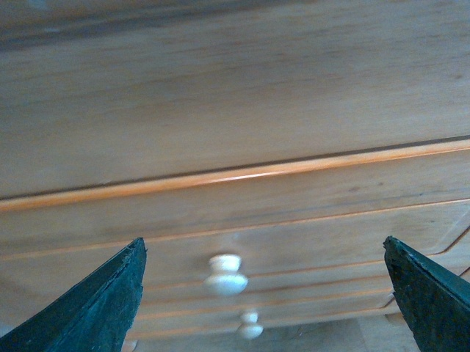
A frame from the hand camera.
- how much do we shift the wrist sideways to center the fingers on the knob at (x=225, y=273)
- 0.5 inches to the left
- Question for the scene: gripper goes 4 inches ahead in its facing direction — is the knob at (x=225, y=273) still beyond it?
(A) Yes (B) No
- (B) No
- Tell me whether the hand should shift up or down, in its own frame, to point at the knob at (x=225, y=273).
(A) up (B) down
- (B) down
